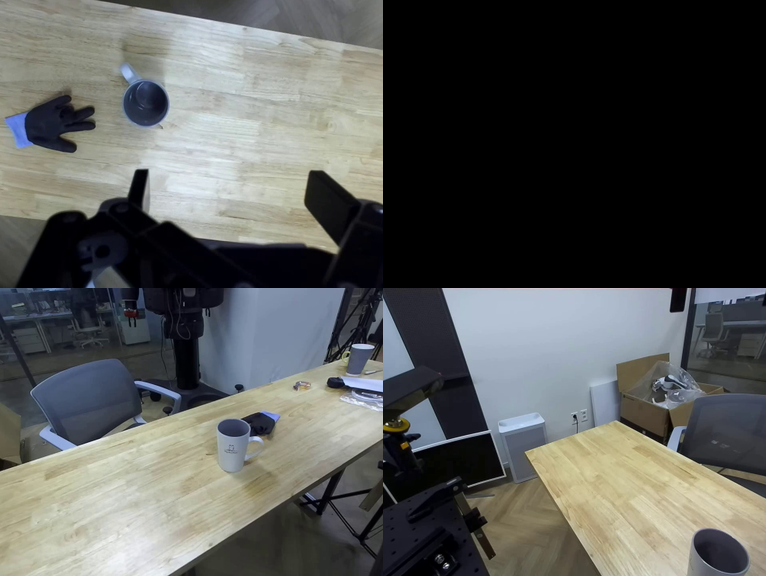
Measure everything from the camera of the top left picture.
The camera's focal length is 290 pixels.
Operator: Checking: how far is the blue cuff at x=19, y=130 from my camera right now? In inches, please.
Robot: 24.4
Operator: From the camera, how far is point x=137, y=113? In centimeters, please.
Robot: 56.2
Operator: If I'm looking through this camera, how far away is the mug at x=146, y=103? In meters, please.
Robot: 0.616
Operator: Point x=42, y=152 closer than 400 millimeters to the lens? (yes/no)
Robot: no
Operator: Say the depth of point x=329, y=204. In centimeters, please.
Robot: 14.1
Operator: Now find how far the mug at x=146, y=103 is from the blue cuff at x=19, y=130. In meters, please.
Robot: 0.285
